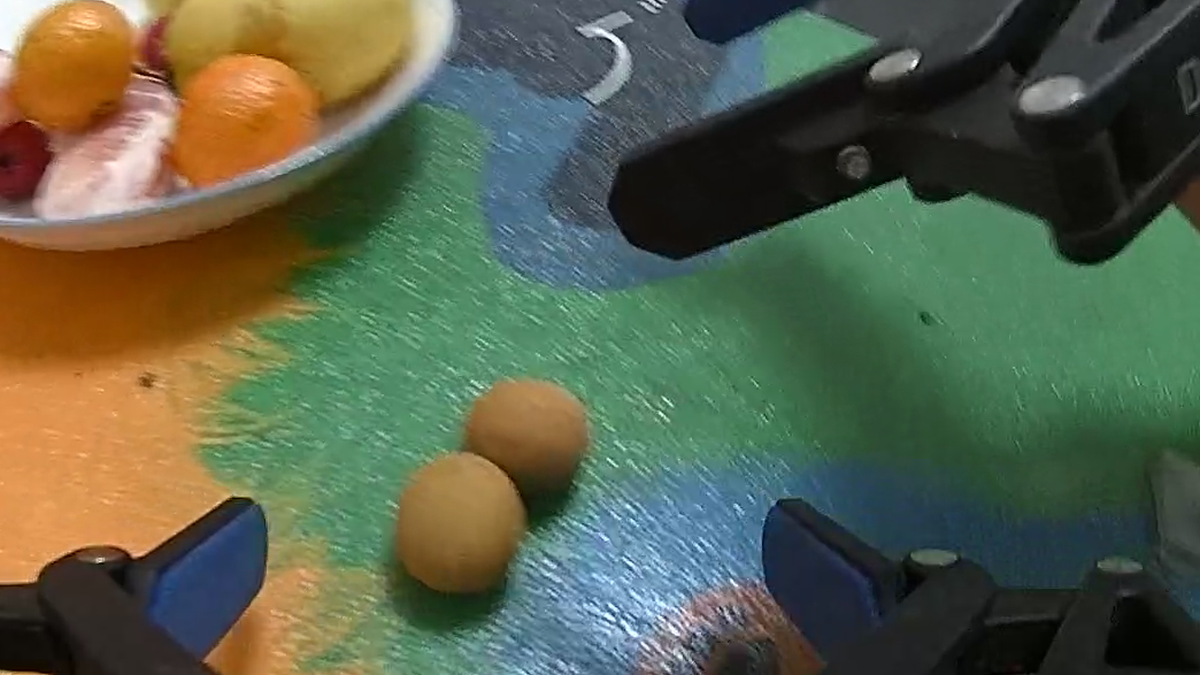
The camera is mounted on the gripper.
An arrow drawn on the photo from the small round brown fruit seen at x=459, y=527 to the small red fruit seen at x=18, y=153 points which way horizontally, right or left? Format: JSON
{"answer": "left"}

If a sideways scanning beam hits the small red fruit seen at x=18, y=153 after the small round brown fruit seen at x=459, y=527, is it travelling toward the right or left? Format: JSON
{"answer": "left"}

